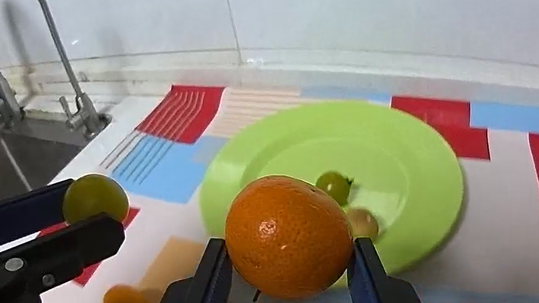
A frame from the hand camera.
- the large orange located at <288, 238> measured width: 38 mm
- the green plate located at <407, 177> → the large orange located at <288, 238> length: 234 mm
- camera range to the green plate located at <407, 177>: 309 mm
